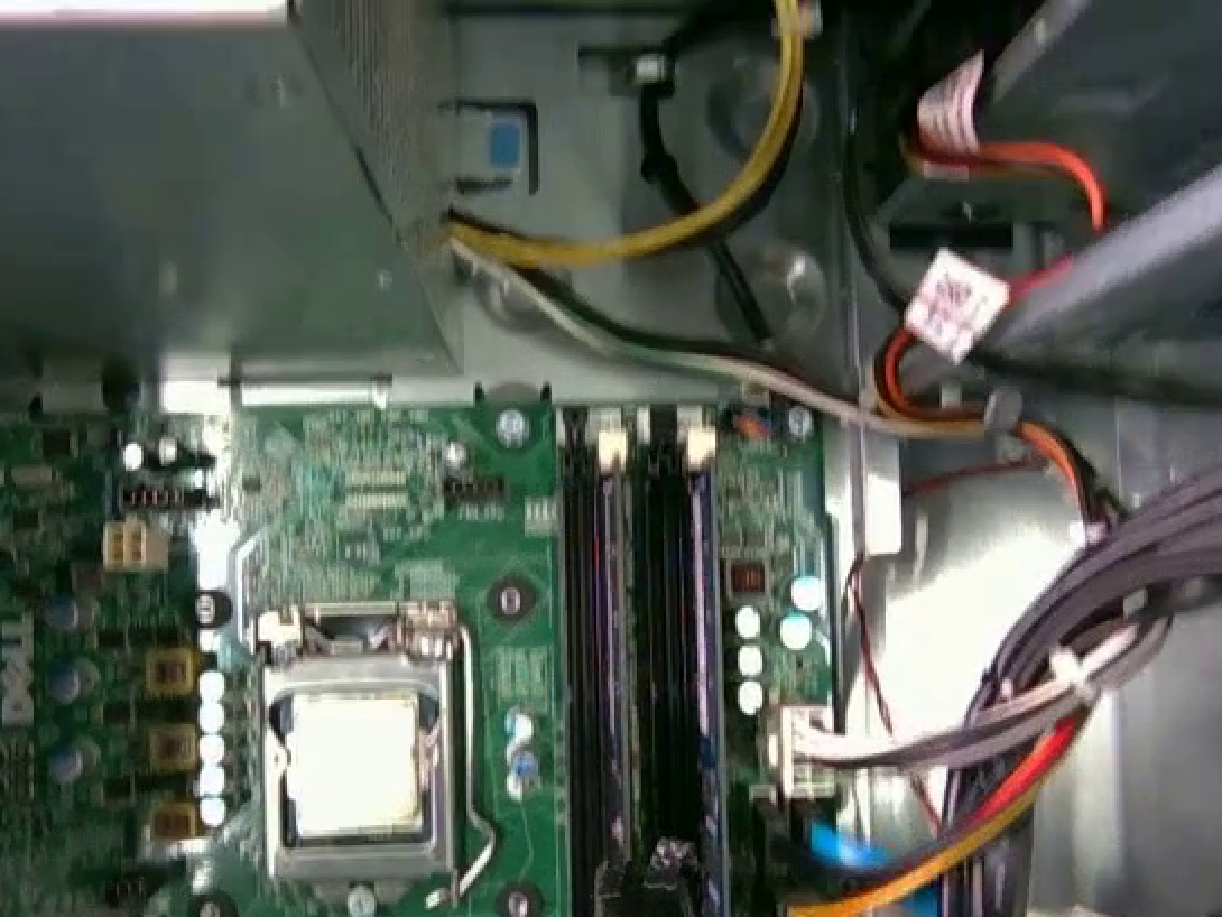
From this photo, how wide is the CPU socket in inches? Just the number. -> 1.8
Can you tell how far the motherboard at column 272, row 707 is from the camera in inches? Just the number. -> 8.4
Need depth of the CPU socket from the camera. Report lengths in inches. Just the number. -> 8.5
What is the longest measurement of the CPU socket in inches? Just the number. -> 2.6
